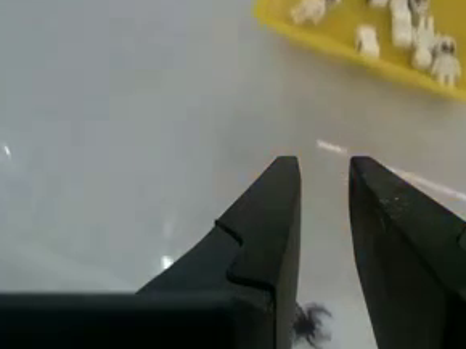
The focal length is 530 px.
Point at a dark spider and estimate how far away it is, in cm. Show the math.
Location: (309, 328)
Edge pixels: (311, 304), (311, 346)
Span in pixels = 346 - 304 = 42 px
True span ≈ 2.4 cm
Distance = focal length × true span / span in pixels = 530 × 2.4 / 42 = 30.3 cm
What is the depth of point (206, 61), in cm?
33.4
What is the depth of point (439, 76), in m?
0.32
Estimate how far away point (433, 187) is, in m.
0.33
